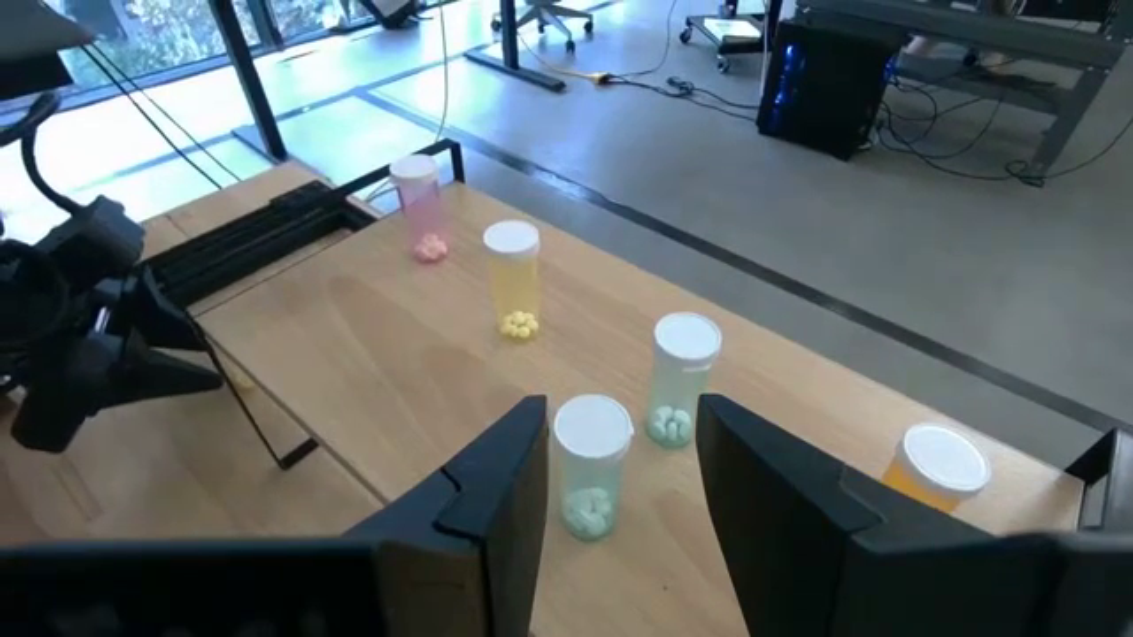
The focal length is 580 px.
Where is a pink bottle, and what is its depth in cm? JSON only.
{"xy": [415, 170], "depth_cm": 31.7}
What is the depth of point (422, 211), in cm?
33.5
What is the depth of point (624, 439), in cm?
19.0
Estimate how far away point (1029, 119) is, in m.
2.77
